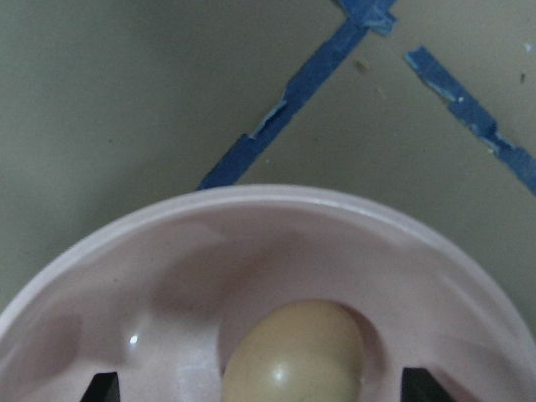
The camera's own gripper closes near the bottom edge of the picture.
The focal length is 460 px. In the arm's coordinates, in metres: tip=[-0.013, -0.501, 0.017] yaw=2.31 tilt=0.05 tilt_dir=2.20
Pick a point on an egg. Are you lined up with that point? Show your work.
Egg: at (293, 377)
Spot straight below the gripper: (256, 382)
Error right in the image ≈ 0.010 m
Error up in the image ≈ 0.007 m
Image right, in the arm's axes = (cos(yaw), sin(yaw)) = (cos(2.31), sin(2.31)) = (-0.674, 0.739)
Image up, in the arm's axes = (-sin(yaw), cos(yaw)) = (-0.739, -0.674)
Move = error right × image right + error up × image up = 0.010 × (-0.674, 0.739) + 0.007 × (-0.739, -0.674) = (-0.012, 0.003) m
Target = tip + move = (-0.013, -0.501) + (-0.012, 0.003) = (-0.025, -0.498) m
Distance to move = √((-0.012)² + 0.003²) = 0.012 m
Lined up (within 0.02 m)? 0.012 < 0.02, so yes
